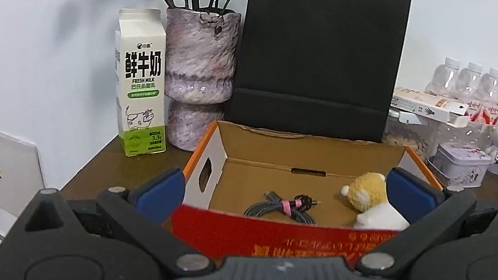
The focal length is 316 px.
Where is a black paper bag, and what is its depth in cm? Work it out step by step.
Location: (321, 60)
Opposite edges: (245, 14), (403, 45)
Span in the image = sqrt((403 - 245)^2 + (45 - 14)^2) = 161 px
Real span ≈ 24.9 cm
Depth = focal length * real span / span in the image = 316 * 24.9 / 161 = 48.9 cm
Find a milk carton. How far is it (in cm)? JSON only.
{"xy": [142, 85], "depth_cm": 44.9}
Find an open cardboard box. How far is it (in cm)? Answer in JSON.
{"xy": [309, 149], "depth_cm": 50.5}
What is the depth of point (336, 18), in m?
0.469
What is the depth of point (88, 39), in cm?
58.3
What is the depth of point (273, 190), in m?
0.453
